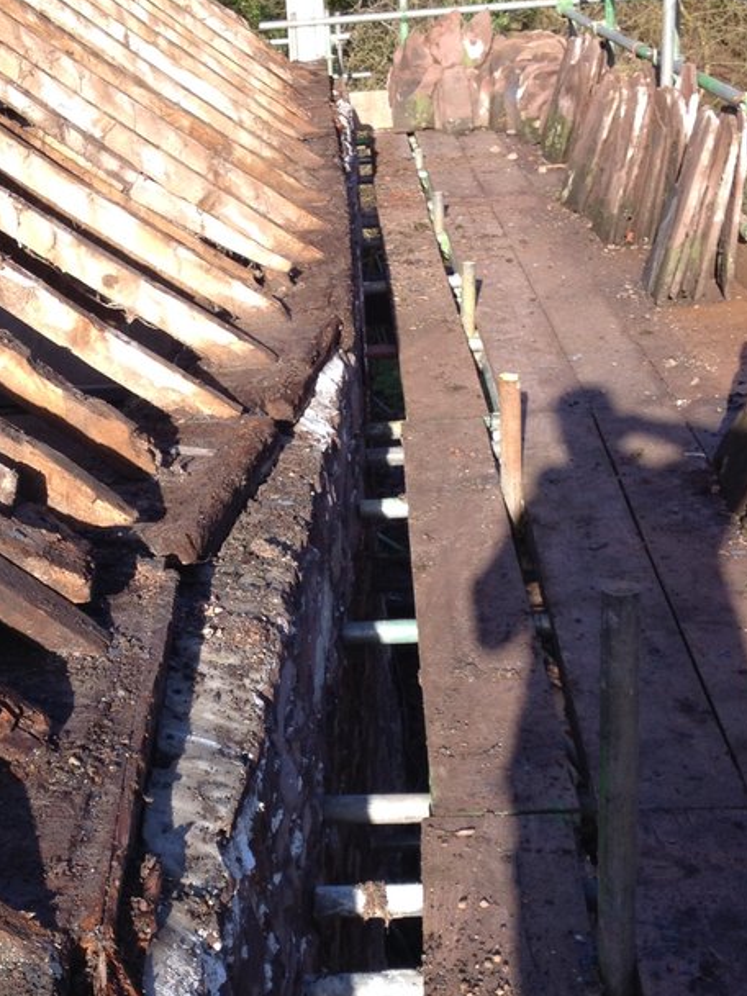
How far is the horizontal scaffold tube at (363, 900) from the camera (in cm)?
307.8
